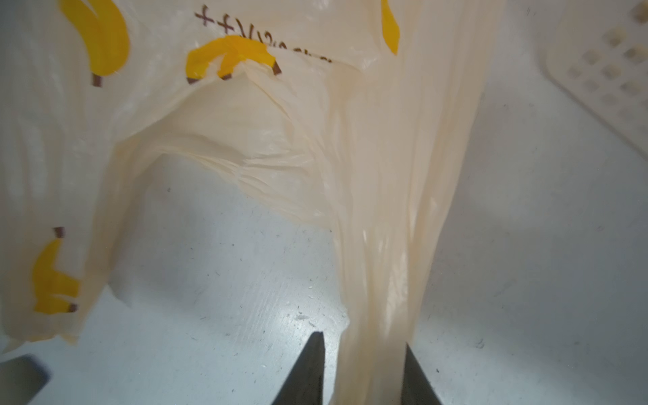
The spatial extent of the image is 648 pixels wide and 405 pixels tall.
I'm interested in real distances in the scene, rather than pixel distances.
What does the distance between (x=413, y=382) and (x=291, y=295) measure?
104 mm

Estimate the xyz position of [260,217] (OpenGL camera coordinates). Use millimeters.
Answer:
(-52, -6, -161)

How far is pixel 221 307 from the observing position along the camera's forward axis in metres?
0.16

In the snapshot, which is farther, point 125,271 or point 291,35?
point 125,271

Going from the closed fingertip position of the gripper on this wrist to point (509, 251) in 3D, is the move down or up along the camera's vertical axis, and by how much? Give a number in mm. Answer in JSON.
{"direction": "up", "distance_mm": 27}

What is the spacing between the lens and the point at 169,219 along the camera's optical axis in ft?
0.56

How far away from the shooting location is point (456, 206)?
0.14m

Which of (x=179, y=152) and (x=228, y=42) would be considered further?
(x=179, y=152)

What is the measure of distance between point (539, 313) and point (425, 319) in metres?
0.06

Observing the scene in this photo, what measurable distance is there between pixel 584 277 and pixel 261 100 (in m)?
0.22

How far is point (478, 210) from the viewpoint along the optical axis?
0.14 meters

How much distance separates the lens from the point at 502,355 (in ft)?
0.43

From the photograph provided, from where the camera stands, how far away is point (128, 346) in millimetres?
171

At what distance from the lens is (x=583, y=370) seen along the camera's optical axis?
0.12 meters

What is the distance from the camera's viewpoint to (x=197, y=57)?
5.20 inches

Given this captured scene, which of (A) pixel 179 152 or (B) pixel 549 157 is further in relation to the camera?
(A) pixel 179 152

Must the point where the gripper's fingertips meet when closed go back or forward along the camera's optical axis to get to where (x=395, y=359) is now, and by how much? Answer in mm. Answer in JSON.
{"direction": "back", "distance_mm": 21}

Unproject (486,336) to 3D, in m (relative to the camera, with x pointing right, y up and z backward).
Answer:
(0.090, -0.071, -0.134)

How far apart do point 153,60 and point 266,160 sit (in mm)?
78

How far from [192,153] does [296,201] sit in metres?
0.08

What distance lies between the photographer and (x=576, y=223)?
132mm

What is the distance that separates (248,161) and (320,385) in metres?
0.13

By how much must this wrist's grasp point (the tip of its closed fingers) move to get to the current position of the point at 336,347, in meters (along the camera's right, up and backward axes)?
(-0.003, -0.031, -0.050)

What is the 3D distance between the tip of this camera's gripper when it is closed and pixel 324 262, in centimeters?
6.1

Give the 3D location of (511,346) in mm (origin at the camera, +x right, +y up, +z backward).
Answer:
(103, -75, -131)
